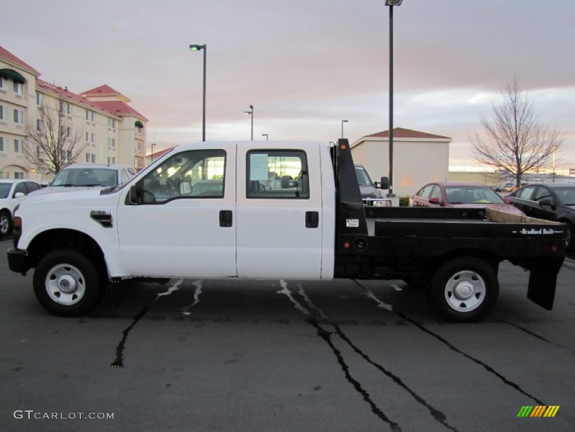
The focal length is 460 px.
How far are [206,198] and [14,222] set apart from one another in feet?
7.93

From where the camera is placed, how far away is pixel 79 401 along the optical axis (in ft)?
11.4

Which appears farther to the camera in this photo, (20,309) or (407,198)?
(407,198)

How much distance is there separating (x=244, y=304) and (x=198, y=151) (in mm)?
2176

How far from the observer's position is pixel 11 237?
12.9m

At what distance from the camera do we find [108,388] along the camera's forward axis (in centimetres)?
370

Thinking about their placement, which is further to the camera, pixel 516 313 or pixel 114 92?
pixel 114 92

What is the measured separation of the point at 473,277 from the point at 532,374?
1.45m

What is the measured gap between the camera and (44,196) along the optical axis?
5.54 meters

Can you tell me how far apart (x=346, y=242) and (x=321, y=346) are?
117 centimetres

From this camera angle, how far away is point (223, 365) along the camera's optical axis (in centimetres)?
419

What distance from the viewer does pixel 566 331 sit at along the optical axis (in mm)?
5254

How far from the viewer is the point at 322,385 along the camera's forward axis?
382 cm

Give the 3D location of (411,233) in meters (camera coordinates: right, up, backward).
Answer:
(1.40, -0.20, -5.18)

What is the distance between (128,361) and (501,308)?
4.74m

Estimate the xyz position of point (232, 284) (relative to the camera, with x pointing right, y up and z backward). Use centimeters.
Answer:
(-86, -109, -724)

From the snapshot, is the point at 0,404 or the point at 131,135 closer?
the point at 0,404

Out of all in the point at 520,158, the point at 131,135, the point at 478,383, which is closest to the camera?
the point at 478,383

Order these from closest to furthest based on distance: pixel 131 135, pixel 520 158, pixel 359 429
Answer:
1. pixel 359 429
2. pixel 520 158
3. pixel 131 135

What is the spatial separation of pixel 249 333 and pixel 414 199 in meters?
9.54

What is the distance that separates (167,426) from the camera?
3.17 m

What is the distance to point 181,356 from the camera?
4.39 metres

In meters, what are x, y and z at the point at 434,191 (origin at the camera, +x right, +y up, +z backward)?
(3.90, 0.65, -12.18)
